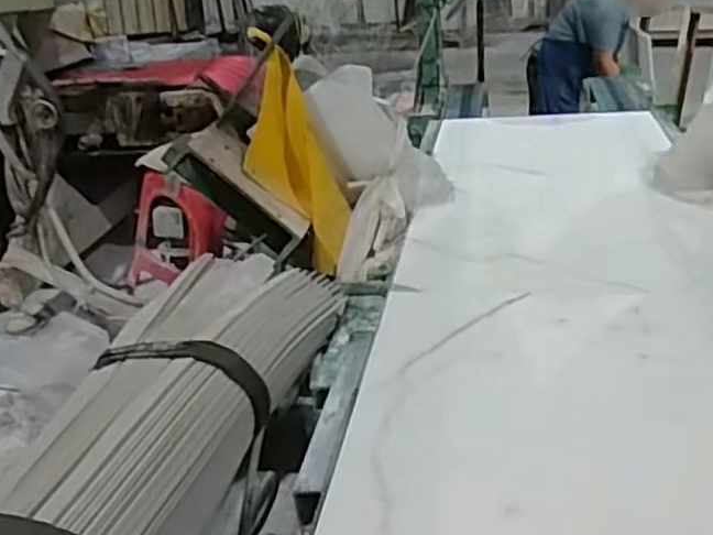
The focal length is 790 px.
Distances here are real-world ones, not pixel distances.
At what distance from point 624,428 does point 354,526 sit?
0.366m

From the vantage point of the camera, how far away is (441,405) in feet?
3.341

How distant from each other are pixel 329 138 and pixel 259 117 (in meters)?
0.156

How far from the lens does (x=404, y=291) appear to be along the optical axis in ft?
4.440

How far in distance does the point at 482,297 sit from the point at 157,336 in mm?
537

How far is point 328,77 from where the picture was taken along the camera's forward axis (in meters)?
1.703

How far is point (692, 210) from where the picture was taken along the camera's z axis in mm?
1549

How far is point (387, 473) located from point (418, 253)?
2.169 ft

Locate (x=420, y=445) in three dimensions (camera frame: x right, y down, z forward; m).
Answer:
(0.076, 0.211, 0.950)

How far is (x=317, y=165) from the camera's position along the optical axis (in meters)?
1.663

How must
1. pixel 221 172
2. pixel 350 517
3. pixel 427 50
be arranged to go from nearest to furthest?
pixel 350 517
pixel 221 172
pixel 427 50

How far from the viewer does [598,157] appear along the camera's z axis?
1.905 metres

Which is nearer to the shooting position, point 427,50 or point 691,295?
point 691,295

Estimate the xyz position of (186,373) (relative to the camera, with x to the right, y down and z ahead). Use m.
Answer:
(-0.253, 0.157, 1.175)

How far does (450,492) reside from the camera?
880 millimetres

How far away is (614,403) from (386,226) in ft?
2.407

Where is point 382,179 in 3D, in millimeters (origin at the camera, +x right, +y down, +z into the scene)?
(55, -187, 1680)

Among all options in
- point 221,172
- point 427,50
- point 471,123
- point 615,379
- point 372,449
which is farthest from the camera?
point 427,50

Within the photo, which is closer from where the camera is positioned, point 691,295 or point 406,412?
point 406,412

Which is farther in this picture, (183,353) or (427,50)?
(427,50)

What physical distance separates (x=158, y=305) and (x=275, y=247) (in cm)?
34.4

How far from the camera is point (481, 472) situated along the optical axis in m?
0.905

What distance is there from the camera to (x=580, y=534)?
81.9cm
